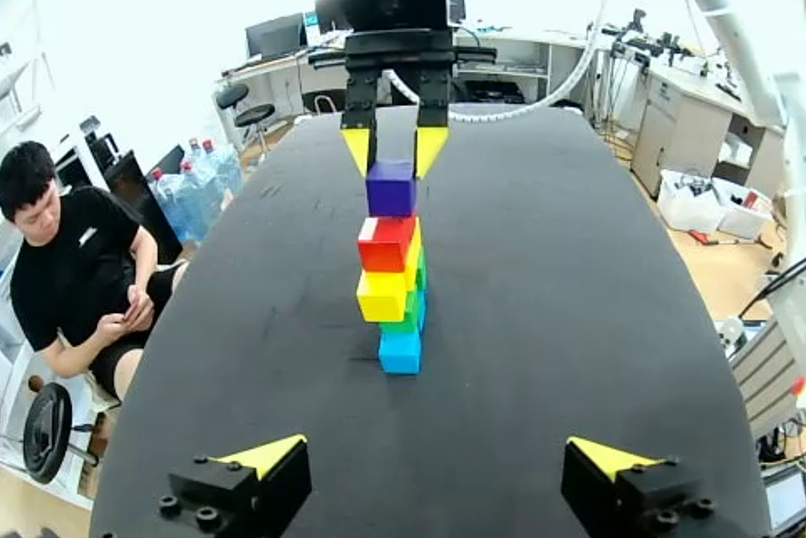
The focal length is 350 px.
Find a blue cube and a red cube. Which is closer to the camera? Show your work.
Blue cube: at (403, 347), depth ≈ 28.5 cm
Red cube: at (382, 240), depth ≈ 23.9 cm
Compare the depths: 23.9 < 28.5
Closer: red cube
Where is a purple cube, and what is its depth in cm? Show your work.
Pixel: (391, 180)
Edge pixels: (367, 189), (416, 189)
Span in the image = 416 - 367 = 49 px
Real span ≈ 3.3 cm
Distance from the camera = focal length × real span / span in the image = 350 × 3.3 / 49 = 23.6 cm
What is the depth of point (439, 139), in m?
0.217
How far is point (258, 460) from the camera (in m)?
0.081
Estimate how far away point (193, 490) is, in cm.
5.9
